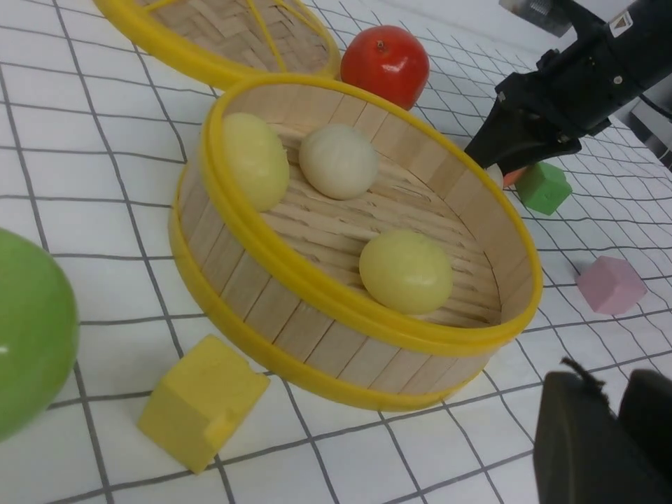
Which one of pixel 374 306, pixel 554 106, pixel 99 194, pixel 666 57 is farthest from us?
pixel 554 106

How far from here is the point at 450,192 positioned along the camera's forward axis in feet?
1.521

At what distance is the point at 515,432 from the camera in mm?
381

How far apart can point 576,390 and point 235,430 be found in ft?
0.602

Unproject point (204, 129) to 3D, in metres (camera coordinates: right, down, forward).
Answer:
(-0.067, -0.063, 0.329)

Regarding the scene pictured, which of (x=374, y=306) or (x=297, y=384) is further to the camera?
(x=297, y=384)

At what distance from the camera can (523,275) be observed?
396mm

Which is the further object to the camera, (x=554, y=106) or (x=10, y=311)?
(x=554, y=106)

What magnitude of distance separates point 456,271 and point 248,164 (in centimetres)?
15.8

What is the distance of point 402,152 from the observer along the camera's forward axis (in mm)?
465

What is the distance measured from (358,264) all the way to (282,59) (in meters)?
0.212

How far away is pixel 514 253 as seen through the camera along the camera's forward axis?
0.415 m

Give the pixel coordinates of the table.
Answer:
(612, 379)

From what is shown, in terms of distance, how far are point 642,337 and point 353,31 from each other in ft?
1.366

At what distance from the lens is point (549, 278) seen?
0.522 m

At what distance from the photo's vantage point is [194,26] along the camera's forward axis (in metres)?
0.474

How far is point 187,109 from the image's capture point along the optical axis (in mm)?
435

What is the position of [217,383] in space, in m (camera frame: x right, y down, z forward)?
(-0.048, 0.053, 0.257)
